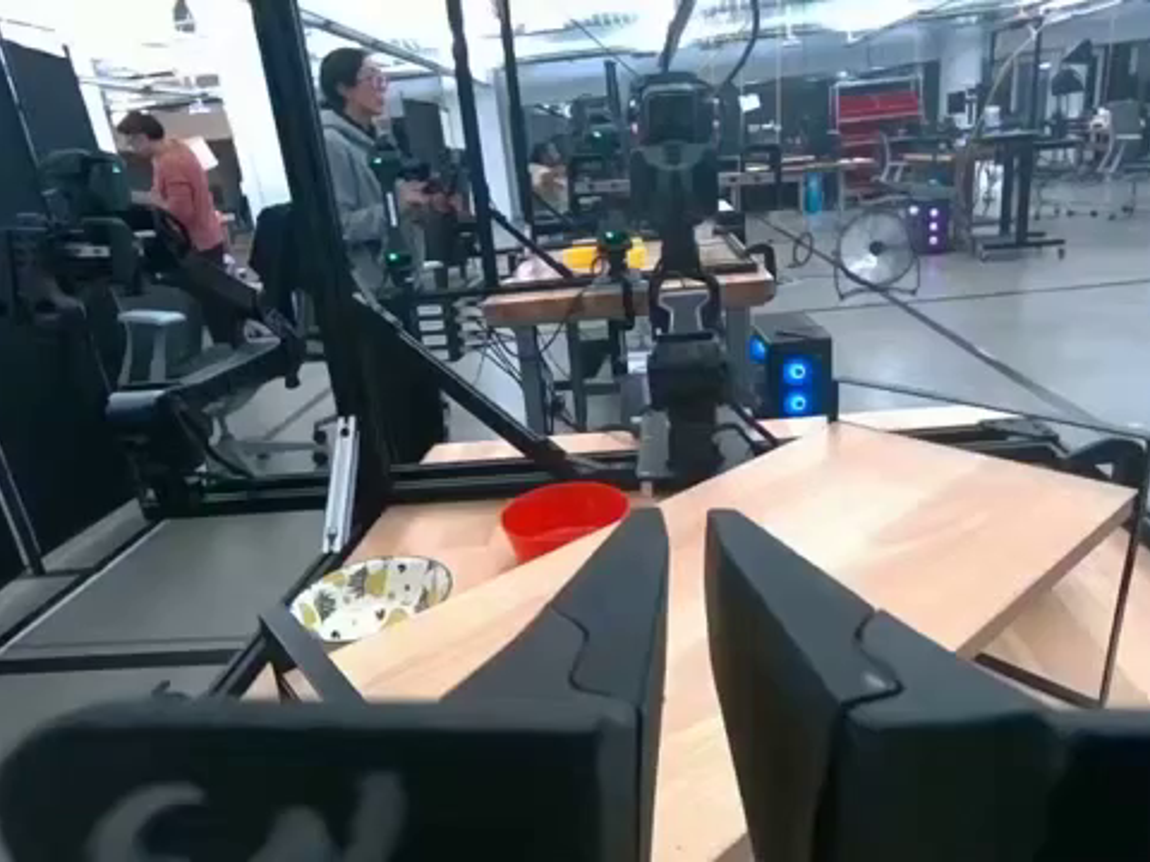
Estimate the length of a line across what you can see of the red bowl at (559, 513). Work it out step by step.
True size: about 10.8 cm
Opposite edges: (509, 536), (614, 488)
Size in the image = sqrt((614 - 509)^2 + (536 - 488)^2) = 115 px
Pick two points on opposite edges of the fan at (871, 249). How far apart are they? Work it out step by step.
True size: about 44.2 cm
Opposite edges: (863, 208), (880, 288)
Size in the image = sqrt((880 - 863)^2 + (288 - 208)^2) = 82 px
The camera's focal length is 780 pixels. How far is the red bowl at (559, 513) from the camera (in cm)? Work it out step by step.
Depth = focal length * true size / size in the image = 780 * 10.8 / 115 = 73.3 cm
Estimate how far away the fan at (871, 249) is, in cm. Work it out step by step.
Depth = focal length * true size / size in the image = 780 * 44.2 / 82 = 420.4 cm
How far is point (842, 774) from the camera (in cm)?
6.1
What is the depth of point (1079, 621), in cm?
54.0
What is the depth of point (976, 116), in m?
4.155
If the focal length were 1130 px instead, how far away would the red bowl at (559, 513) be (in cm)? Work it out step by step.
Depth = focal length * true size / size in the image = 1130 * 10.8 / 115 = 106.1 cm
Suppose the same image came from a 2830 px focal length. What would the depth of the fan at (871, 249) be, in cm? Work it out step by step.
Depth = focal length * true size / size in the image = 2830 * 44.2 / 82 = 1525.4 cm
